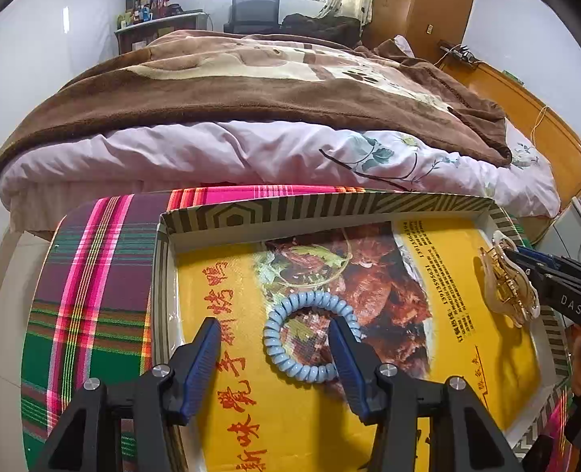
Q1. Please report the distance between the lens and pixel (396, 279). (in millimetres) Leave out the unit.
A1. 163

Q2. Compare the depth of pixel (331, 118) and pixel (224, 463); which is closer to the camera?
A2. pixel (224, 463)

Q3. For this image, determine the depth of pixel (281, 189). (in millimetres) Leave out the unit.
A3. 209

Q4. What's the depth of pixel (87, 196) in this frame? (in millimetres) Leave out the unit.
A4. 314

